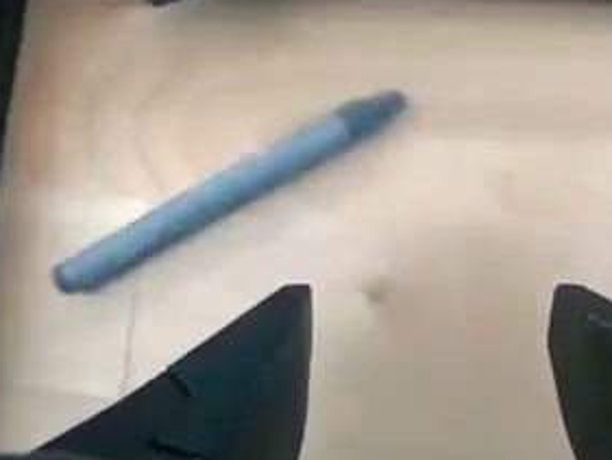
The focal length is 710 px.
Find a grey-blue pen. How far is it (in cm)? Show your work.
Location: (364, 116)
Edge pixels: (57, 285), (402, 95)
Apparent size = √((402 − 57)² + (285 − 95)²) = 394 px
Physical size ≈ 9.0 cm
Depth = focal length × physical size / apparent size = 710 × 9.0 / 394 = 16.2 cm
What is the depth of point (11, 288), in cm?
16.8
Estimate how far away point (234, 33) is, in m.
0.166
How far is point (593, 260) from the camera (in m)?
0.147
